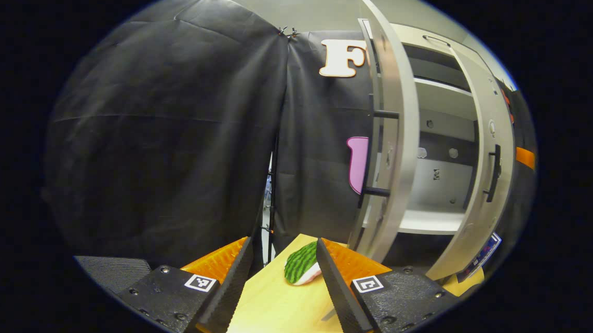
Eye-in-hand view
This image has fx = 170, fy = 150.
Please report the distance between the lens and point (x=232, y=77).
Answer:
0.476 m
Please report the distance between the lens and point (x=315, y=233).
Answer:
0.809 m
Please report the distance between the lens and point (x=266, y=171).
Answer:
0.707 m
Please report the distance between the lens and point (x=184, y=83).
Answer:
0.334 m
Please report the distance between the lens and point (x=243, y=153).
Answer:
0.578 m
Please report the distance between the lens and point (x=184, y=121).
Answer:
0.371 m
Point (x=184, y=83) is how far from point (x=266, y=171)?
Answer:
0.510 m
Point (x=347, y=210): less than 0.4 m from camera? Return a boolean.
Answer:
False
